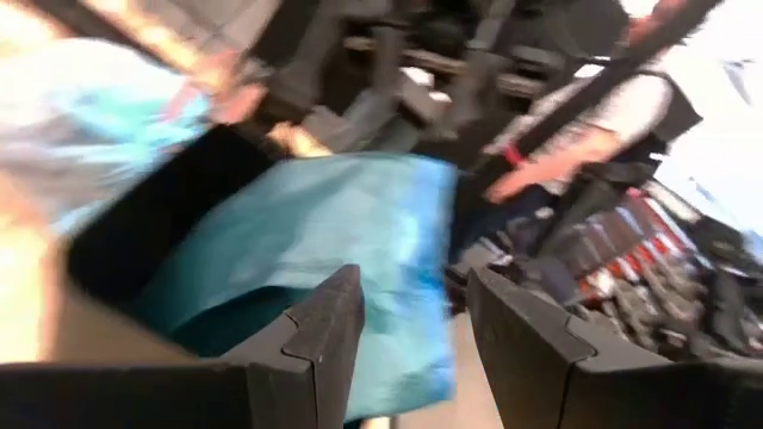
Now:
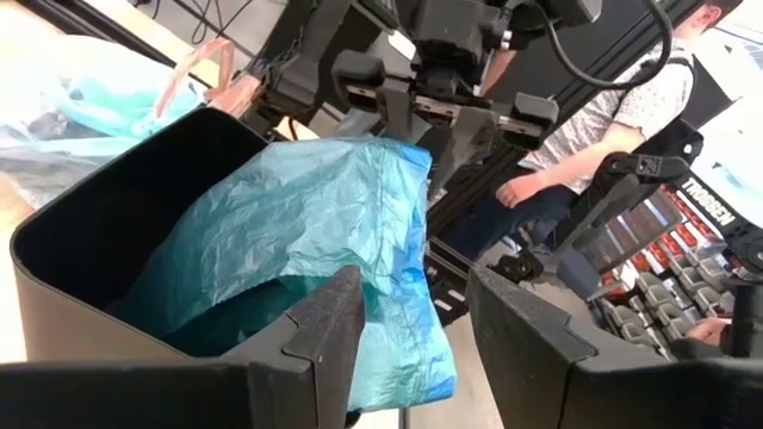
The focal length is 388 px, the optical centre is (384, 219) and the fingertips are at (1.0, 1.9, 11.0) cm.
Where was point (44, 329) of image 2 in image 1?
[69, 329]
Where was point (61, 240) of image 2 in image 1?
[95, 251]
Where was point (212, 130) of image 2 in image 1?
[226, 146]
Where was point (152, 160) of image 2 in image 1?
[172, 175]
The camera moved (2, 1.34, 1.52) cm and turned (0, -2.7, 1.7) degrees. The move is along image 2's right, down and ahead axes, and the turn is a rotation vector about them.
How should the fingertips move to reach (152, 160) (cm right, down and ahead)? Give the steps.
In image 1: (172, 175)
Lens distortion: small
With the camera's turn undone = (172, 175) rotated by (0, 2.7, -1.7) degrees = (194, 182)
Parallax in x = 194 − 152 = 42 px
Pixels from centre = 194 − 384 = -190 px
Depth = (focal length × move right − pixels from centre × move ahead) / parallax = (388 × 2 − (-190) × 1.52) / 42 = (776 − (-288.8)) / 42 = 1064.8 / 42 = 25.4 cm
Right of the camera ≈ -15.4 cm
Down from the camera ≈ -3.9 cm
From the fingertips = (right, down, depth) − fingertips = (-15.4, -3.9, 25.4) − (1.0, 1.9, 11.0) = (-16.4, -5.8, 14.4) cm
Between the fingers? no
